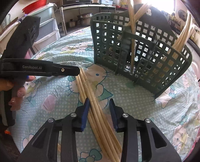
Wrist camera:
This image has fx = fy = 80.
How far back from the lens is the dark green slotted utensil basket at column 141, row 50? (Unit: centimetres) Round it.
It's 15 centimetres away.
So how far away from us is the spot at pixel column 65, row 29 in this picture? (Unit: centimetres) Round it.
Roughly 62 centimetres.
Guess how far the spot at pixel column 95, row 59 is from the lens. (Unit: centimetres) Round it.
About 18 centimetres from the camera.
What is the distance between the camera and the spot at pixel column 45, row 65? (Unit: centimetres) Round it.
7 centimetres from the camera.
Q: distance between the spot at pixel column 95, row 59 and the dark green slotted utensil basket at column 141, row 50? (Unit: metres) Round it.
About 0.11 metres.
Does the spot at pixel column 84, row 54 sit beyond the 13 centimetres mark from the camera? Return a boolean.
true
